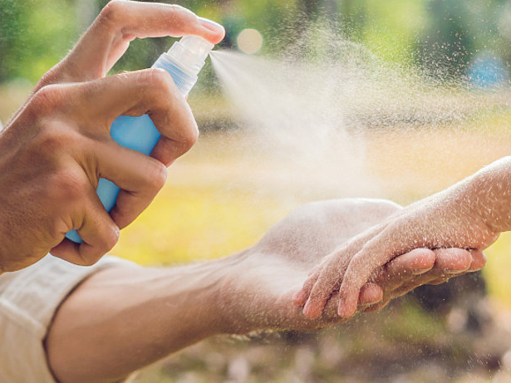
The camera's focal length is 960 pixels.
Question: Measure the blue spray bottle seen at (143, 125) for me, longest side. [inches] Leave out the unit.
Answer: 5

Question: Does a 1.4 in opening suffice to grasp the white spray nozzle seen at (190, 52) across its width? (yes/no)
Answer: Yes.

